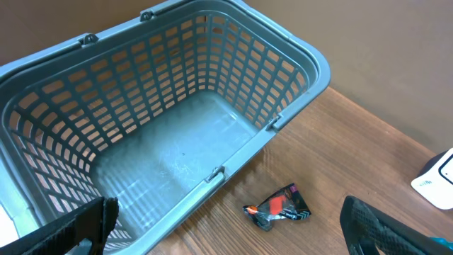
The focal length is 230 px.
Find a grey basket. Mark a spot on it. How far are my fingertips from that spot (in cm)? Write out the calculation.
Where the fingertips would meet: pixel (224, 209), depth ≈ 9.5 cm
Grey basket: pixel (145, 106), depth ≈ 50.9 cm
Forward = object depth - fingertip depth = 50.9 - 9.5 = 41.4 cm
Right of the fingertips ≈ -18.0 cm
Down from the fingertips ≈ -8.1 cm
Straight-line distance = √(forward² + right² + down²) = √(41.4² + (-18.0)² + (-8.1)²) = 45.9 cm
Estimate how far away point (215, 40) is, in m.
0.502
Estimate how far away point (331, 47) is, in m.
0.661
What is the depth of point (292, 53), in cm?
39.0
